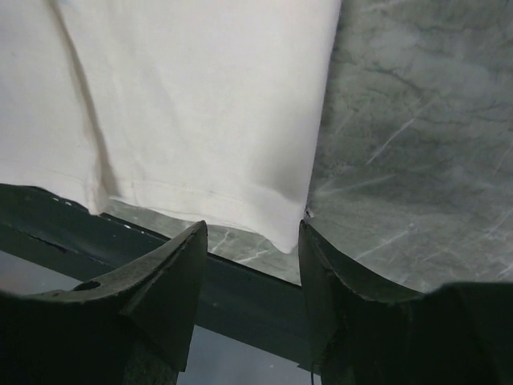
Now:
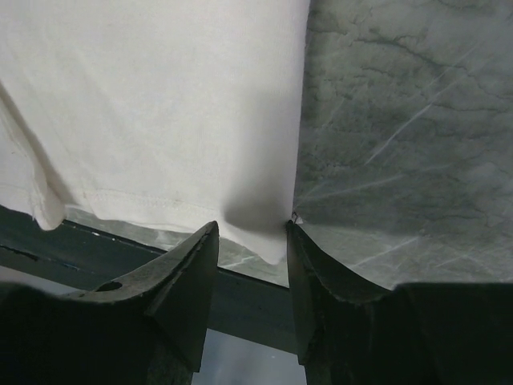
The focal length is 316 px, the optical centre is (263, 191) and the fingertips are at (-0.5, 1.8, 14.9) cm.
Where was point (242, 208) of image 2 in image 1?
[265, 201]
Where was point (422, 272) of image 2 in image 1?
[412, 266]
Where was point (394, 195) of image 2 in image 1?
[388, 191]
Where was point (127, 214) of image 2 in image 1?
[165, 203]
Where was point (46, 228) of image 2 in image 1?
[94, 212]
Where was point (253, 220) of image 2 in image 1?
[273, 212]
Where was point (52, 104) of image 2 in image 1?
[128, 105]
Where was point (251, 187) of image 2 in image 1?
[274, 181]
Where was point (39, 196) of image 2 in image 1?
[95, 183]
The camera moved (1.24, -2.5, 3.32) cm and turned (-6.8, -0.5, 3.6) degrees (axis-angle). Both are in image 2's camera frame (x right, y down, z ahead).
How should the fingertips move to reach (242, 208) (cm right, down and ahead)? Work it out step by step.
In image 1: (265, 201)
Lens distortion: small
Without the rotation = (265, 201) rotated by (6.8, 0.5, -3.6) degrees = (267, 163)
Shift in y = 163 - 208 = -45 px
Pixels from centre = 163 - 191 = -28 px
Depth = (focal length * move down - pixels from centre * move ahead) / shift = (316 * (-2.5) - (-28) * 3.32) / (-45) = (-790 - (-92.96)) / (-45) = -697.04 / (-45) = 15.5 cm
Right of the camera = (x - centre x) * depth / focal length = (242 - 263) * 15.5 / 316 = -1.0 cm
Down from the camera = (y - centre y) * depth / focal length = (208 - 191) * 15.5 / 316 = 0.8 cm
From the fingertips = (right, down, depth) - fingertips = (-1.0, 0.8, 15.5) - (-0.5, 1.8, 14.9) = (-0.5, -1.0, 0.6) cm
Between the fingers? maybe
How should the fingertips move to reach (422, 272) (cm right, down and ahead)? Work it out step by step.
In image 1: (412, 266)
Lens distortion: small
Without the rotation = (412, 266) rotated by (6.8, 0.5, -3.6) degrees = (416, 218)
Shift in y = 218 - 272 = -54 px
Pixels from centre = 218 - 191 = 27 px
Depth = (focal length * move down - pixels from centre * move ahead) / shift = (316 * (-2.5) - 27 * 3.32) / (-54) = (-790 - 89.64) / (-54) = -879.64 / (-54) = 16.3 cm
Right of the camera = (x - centre x) * depth / focal length = (422 - 263) * 16.3 / 316 = 8.2 cm
Down from the camera = (y - centre y) * depth / focal length = (272 - 191) * 16.3 / 316 = 4.2 cm
From the fingertips = (right, down, depth) - fingertips = (8.2, 4.2, 16.3) - (-0.5, 1.8, 14.9) = (8.7, 2.4, 1.4) cm
Between the fingers? no
